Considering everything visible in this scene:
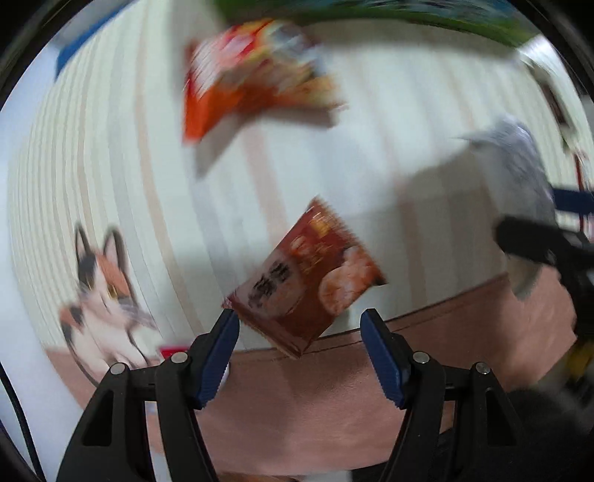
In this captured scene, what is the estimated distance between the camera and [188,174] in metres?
0.126

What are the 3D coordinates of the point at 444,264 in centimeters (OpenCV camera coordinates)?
(9.3, 0.9, 12.6)

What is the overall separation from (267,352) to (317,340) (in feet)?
0.122

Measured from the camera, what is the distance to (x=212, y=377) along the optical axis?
0.068 metres

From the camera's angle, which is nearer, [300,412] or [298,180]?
[298,180]

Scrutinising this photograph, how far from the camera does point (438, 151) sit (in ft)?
0.367

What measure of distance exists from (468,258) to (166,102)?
0.780 feet

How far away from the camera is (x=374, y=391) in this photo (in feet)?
0.483

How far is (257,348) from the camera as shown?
0.147 metres

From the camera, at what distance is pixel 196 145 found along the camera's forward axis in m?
0.122

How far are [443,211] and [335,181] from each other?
7.1 centimetres

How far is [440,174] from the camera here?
0.115 m

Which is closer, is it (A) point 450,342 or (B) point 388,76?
(B) point 388,76

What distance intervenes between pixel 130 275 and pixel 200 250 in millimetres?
77

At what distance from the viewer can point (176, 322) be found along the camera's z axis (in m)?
0.148

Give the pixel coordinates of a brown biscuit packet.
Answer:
(308,282)

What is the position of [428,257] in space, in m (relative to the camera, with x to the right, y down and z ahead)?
(0.080, 0.005, 0.126)
